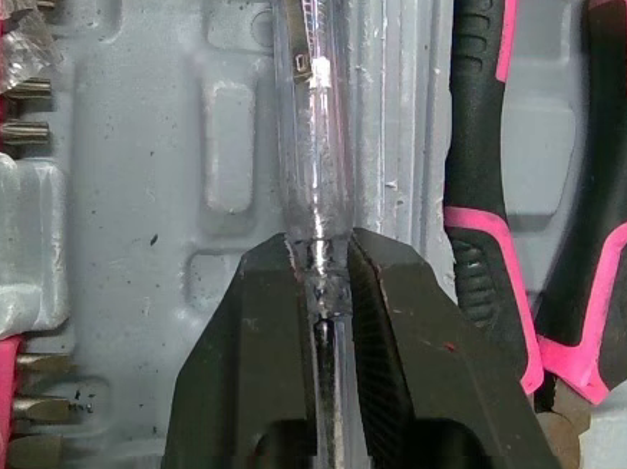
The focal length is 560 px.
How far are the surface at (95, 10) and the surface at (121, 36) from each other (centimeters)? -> 0.6 centimeters
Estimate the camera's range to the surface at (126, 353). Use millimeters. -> 103 millimeters
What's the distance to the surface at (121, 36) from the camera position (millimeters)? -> 100 millimeters
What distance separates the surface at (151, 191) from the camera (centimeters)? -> 10.3 centimeters
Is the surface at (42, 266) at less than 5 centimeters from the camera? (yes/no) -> no
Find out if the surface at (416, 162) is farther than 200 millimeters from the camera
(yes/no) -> no
